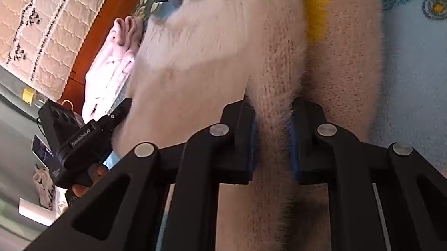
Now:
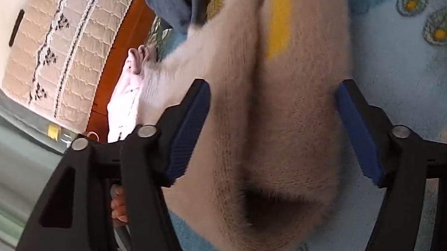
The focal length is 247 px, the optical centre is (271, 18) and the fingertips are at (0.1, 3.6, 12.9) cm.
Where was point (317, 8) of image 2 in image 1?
out of view
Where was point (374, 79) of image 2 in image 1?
[395, 79]
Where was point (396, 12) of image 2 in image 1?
[422, 13]
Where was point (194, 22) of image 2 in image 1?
out of view
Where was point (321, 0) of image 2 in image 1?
out of view
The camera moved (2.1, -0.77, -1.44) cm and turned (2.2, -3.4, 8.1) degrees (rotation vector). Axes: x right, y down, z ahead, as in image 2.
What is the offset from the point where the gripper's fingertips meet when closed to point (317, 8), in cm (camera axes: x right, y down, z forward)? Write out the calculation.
In image 1: out of view, so can't triangulate
Depth by eye ≈ 13.3 cm
Right of the camera = (x − centre x) × depth ÷ focal length = (317 − 271) × 13.3 ÷ 247 = 2.5 cm
Down from the camera = (y − centre y) × depth ÷ focal length = (8 − 18) × 13.3 ÷ 247 = -0.5 cm
From the fingertips = (right, down, depth) − fingertips = (2.5, -0.5, 13.3) − (0.1, 3.6, 12.9) = (2.4, -4.1, 0.4) cm
Is that point where the fingertips would close? no
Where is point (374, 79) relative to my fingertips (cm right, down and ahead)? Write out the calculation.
In image 1: (395, 79)
Lens distortion: too large to triangulate
Depth by eye ≈ 13.0 cm
Right of the camera ≈ 5.9 cm
Down from the camera ≈ 3.5 cm
From the fingertips = (right, down, depth) − fingertips = (5.9, 3.5, 13.0) − (0.1, 3.6, 12.9) = (5.8, -0.1, 0.1) cm
Is that point where the fingertips would close? no
